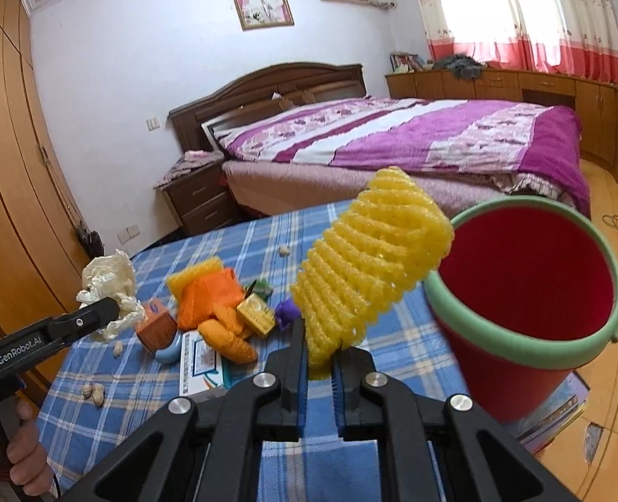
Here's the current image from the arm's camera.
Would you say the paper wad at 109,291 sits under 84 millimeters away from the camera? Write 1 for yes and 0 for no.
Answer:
0
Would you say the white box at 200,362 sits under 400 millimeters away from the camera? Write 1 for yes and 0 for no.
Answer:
1
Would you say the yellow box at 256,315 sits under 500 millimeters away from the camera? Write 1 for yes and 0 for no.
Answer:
1
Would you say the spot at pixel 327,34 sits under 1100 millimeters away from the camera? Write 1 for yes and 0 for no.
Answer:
0
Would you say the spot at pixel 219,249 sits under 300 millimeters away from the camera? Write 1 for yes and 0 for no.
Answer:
0
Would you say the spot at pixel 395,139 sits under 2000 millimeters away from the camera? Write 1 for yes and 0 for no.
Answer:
1
